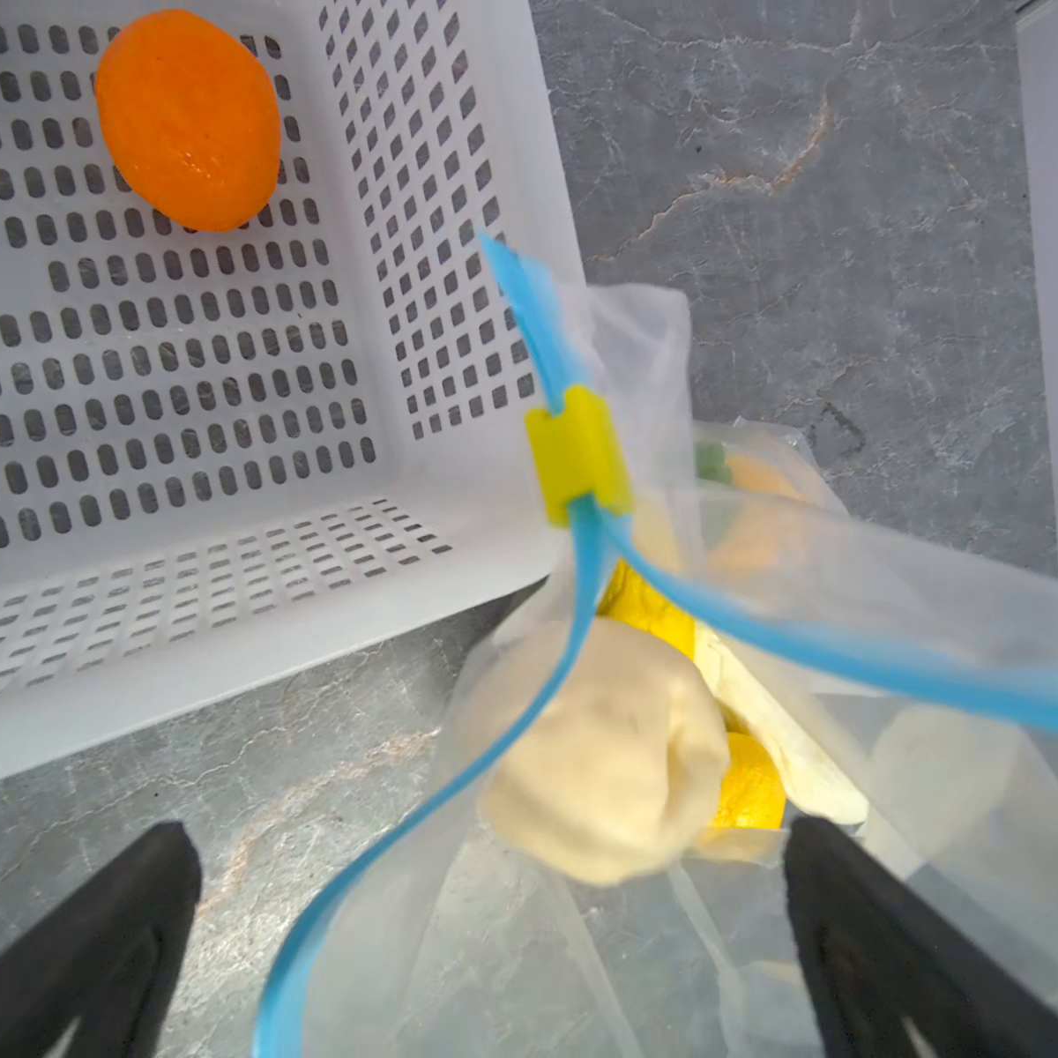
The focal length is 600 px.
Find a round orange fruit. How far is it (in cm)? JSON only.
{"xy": [188, 104], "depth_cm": 19.1}
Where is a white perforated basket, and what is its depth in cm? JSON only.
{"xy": [47, 465], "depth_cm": 21.4}
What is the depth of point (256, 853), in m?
0.242
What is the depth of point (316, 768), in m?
0.251
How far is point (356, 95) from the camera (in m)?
0.229
